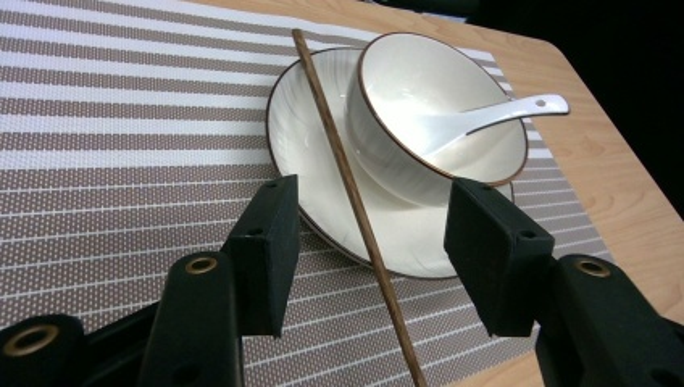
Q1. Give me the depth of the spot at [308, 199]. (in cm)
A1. Somewhere near 21.1 centimeters.

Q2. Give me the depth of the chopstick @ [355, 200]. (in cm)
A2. Somewhere near 18.9 centimeters.

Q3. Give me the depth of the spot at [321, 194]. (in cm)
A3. Somewhere near 22.1 centimeters.

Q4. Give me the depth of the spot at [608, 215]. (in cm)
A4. Somewhere near 34.5 centimeters.

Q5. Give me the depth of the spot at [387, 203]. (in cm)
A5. Somewhere near 23.5 centimeters.

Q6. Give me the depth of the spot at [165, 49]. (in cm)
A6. Somewhere near 23.8 centimeters.

